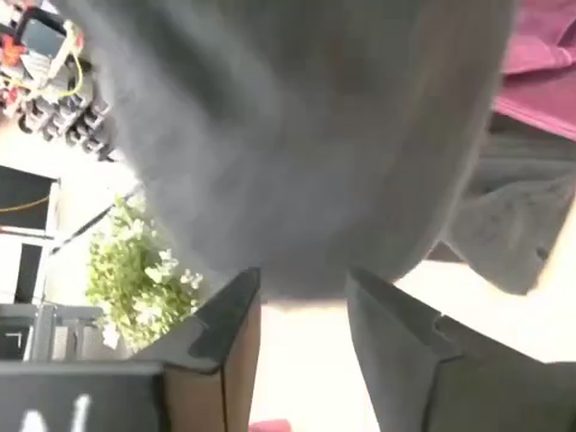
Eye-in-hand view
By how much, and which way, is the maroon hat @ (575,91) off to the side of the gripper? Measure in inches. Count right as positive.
7.3
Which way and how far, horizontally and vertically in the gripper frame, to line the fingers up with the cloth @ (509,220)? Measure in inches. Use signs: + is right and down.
(6.0, 1.4)
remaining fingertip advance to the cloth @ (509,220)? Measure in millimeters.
153
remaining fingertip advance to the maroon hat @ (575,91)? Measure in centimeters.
16.5
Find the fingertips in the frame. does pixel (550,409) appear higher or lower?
lower
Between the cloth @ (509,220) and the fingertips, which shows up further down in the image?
the fingertips
